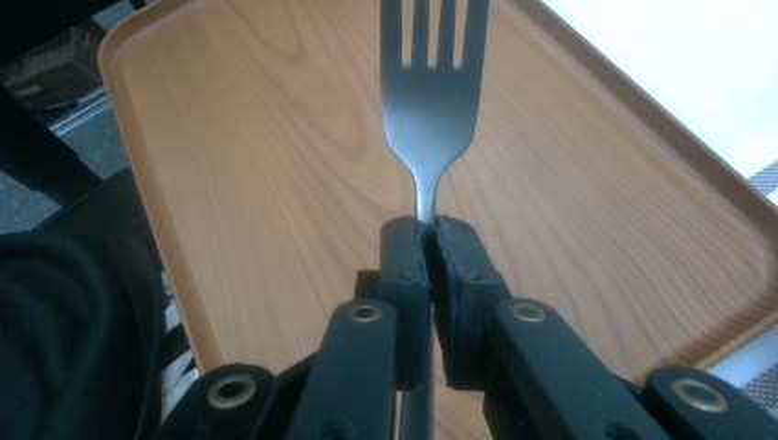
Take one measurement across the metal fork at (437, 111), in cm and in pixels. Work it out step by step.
Physical size ≈ 2.4 cm
Edges: (384, 111), (477, 111)
Size in pixels = 477 − 384 = 93 px
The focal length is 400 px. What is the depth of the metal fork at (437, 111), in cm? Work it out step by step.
Distance = focal length × physical size ÷ size in pixels = 400 × 2.4 ÷ 93 = 10.3 cm
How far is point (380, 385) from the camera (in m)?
0.054
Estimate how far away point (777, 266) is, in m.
0.178
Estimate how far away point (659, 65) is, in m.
0.225
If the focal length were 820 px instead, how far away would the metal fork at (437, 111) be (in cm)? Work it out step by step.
Distance = focal length × physical size ÷ size in pixels = 820 × 2.4 ÷ 93 = 21.2 cm
